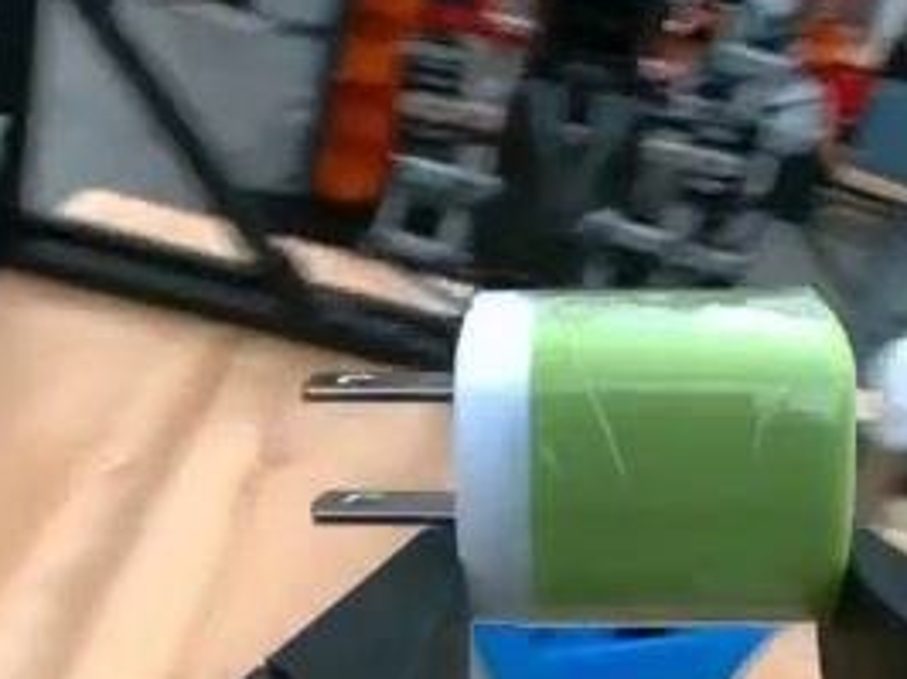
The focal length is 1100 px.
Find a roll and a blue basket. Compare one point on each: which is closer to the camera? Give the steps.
Roll: at (652, 407), depth ≈ 9.4 cm
Blue basket: at (571, 670), depth ≈ 50.4 cm
Depths: 9.4 < 50.4
Answer: roll
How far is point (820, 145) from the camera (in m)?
2.23
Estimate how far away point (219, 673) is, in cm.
49.5
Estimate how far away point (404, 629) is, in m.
0.08
